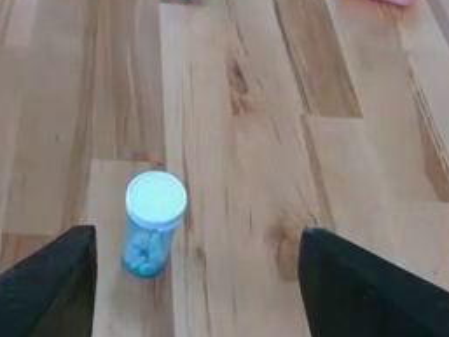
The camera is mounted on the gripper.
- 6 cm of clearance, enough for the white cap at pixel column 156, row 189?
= yes
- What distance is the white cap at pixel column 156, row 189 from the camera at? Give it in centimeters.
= 24.4
